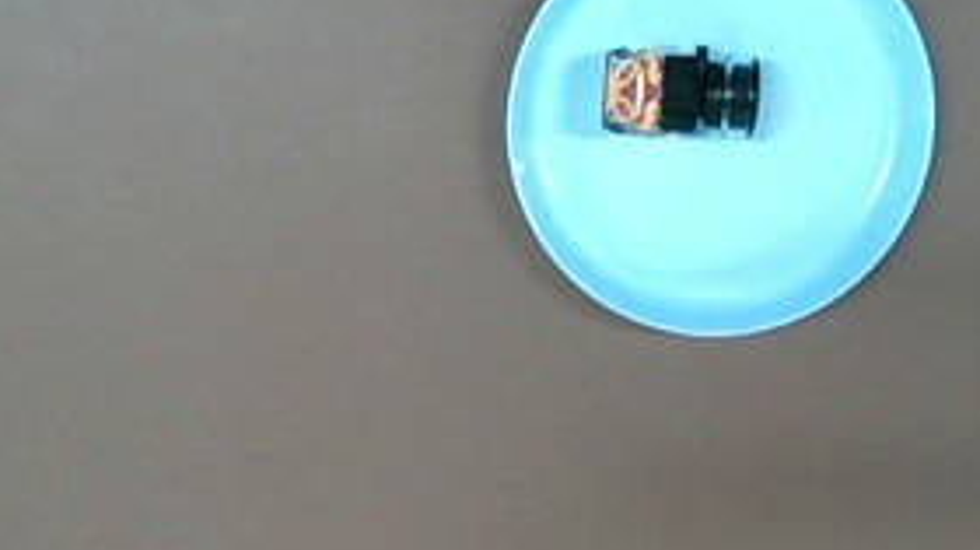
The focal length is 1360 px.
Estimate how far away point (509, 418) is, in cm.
64.7
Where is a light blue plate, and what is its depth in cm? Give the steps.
Position in the image: (687, 232)
Opposite edges: (509, 120), (932, 120)
Span in the image = 932 - 509 = 423 px
Physical span ≈ 18.5 cm
Distance = focal length · physical span / span in the image = 1360 · 18.5 / 423 = 59.5 cm
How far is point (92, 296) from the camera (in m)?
0.643
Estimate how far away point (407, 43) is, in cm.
61.1
